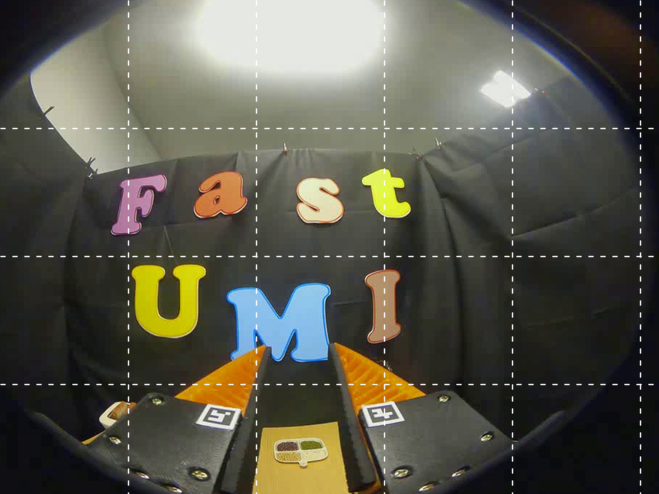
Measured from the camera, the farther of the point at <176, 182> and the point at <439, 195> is the point at <439, 195>.
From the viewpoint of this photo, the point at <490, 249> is 697 mm away.
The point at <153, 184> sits 628 mm from the camera.
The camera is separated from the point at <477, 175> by 824 mm.
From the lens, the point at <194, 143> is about 1158 mm away.
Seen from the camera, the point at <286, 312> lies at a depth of 655 mm.
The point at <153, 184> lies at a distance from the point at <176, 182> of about 93 mm.
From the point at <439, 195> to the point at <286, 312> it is 826 mm.
